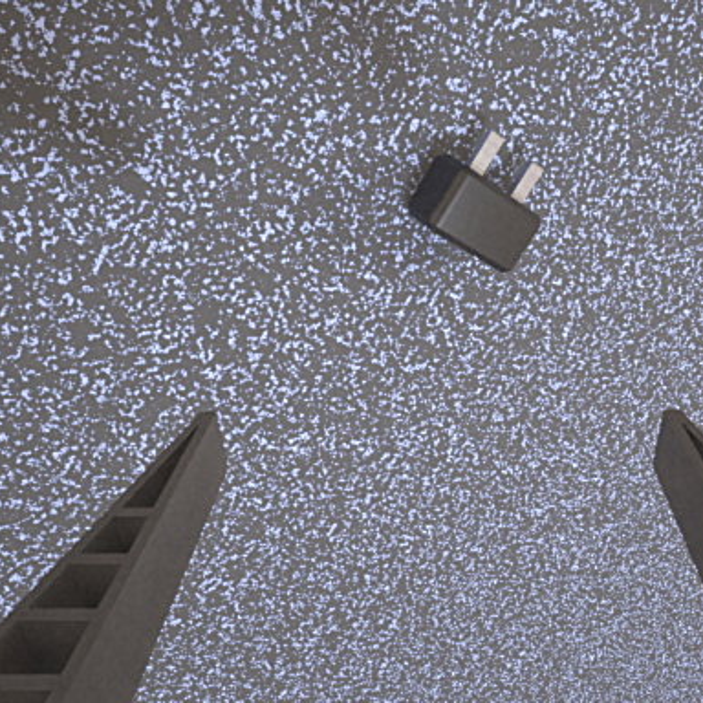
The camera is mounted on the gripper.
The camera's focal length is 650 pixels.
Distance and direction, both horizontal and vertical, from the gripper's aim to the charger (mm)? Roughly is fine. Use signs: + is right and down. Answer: [14, -11]
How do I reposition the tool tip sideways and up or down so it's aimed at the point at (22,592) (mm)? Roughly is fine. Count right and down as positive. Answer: [-162, 126]
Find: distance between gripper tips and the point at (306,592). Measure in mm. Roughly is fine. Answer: 225
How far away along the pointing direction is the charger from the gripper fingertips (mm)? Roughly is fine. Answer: 119
